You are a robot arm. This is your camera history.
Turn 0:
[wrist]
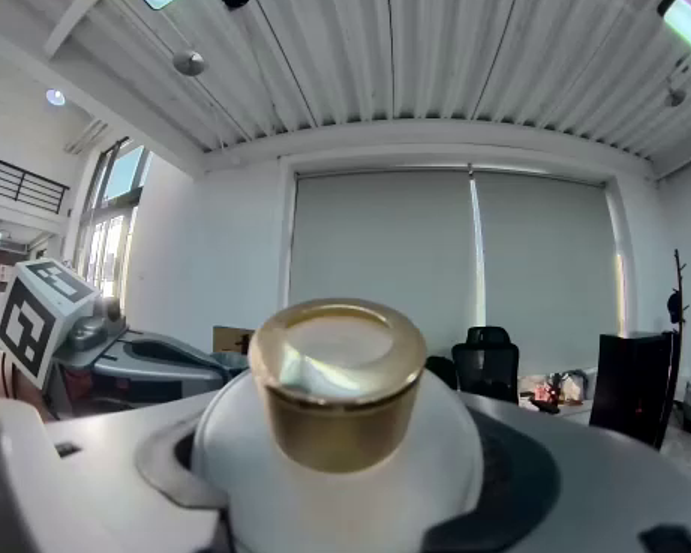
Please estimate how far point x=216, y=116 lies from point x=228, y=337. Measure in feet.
7.2 ft
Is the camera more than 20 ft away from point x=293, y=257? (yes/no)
no
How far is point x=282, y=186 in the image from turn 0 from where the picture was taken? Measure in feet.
7.1 ft
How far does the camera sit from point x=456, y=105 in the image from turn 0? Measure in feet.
5.5 ft
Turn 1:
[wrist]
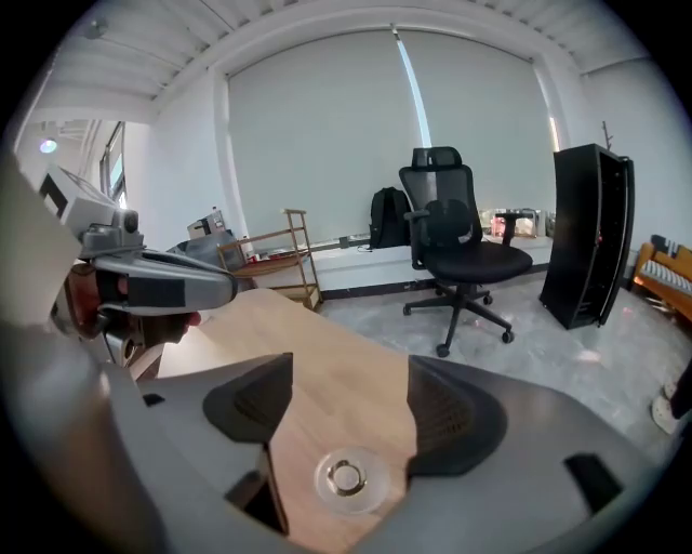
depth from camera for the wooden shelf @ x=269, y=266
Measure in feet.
4.1 ft
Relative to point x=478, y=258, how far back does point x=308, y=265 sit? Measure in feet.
2.6 ft
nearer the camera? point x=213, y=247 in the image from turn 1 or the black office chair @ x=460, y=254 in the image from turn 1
the black office chair @ x=460, y=254 in the image from turn 1
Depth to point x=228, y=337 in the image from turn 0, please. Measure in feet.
6.5 ft
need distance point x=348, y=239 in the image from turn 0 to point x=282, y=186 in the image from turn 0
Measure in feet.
2.8 ft
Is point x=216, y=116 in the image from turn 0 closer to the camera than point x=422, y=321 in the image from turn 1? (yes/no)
no
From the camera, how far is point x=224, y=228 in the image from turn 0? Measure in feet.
7.3 ft
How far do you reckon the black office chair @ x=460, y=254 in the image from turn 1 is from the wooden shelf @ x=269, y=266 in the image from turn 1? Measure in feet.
4.3 ft
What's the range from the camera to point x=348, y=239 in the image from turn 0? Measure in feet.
7.1 ft
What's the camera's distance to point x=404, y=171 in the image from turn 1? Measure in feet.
3.3 ft
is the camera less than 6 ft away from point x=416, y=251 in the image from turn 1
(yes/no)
yes
